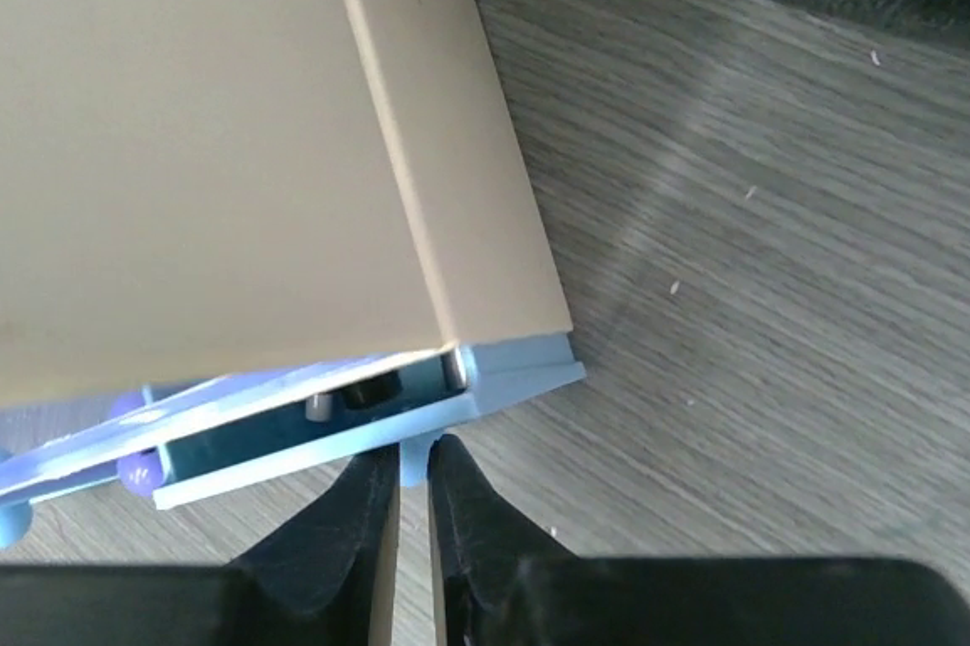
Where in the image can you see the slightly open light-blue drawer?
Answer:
(326, 436)
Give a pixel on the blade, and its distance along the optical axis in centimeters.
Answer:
not visible
